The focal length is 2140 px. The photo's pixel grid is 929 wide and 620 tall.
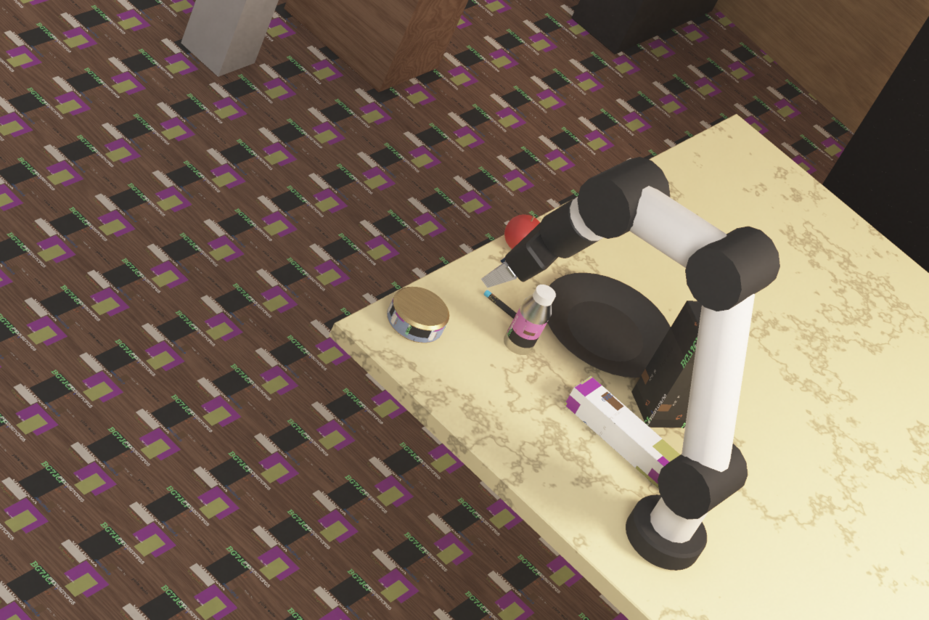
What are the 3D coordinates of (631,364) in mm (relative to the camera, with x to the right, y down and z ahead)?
(245, 81, 3159)

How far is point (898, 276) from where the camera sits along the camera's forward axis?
141.21 inches

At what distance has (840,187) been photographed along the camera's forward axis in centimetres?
432.9

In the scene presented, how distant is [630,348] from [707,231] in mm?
522

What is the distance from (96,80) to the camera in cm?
451.1

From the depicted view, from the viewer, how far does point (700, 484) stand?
2794 millimetres

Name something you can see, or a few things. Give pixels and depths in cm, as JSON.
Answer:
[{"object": "can", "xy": [418, 314], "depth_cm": 302.5}, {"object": "bottle", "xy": [530, 321], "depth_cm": 305.4}]

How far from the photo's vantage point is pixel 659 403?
3.058 m

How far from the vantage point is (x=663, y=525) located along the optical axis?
2878mm

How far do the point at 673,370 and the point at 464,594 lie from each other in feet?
3.225

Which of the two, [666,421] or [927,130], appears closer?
[666,421]

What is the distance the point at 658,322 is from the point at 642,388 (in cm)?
17.3

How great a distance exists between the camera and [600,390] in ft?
9.992

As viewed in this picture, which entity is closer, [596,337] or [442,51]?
[596,337]

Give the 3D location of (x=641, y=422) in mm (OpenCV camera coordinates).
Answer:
(250, 159, 3029)

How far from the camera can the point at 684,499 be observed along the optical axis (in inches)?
111.05

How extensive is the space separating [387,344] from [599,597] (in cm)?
114.2

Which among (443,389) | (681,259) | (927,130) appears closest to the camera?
(681,259)
